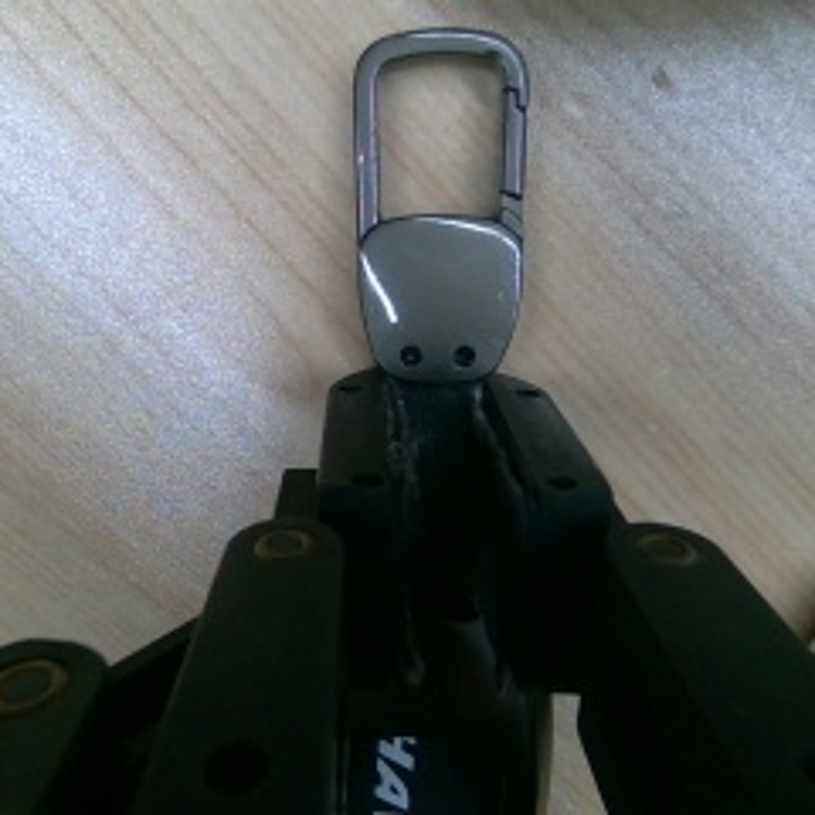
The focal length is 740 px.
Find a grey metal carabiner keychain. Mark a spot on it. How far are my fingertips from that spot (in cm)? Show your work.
Where the fingertips would meet: pixel (427, 450), depth ≈ 11.2 cm
Grey metal carabiner keychain: pixel (443, 263), depth ≈ 8.0 cm
Forward = object depth − fingertip depth = 8.0 − 11.2 = -3.2 cm
Right of the fingertips ≈ -0.1 cm
Down from the fingertips ≈ -2.2 cm
Straight-line distance = √(forward² + right² + down²) = √((-3.2)² + (-0.1)² + (-2.2)²) = 3.9 cm
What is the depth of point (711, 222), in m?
0.097
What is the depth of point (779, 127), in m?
0.094
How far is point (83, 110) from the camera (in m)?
0.094
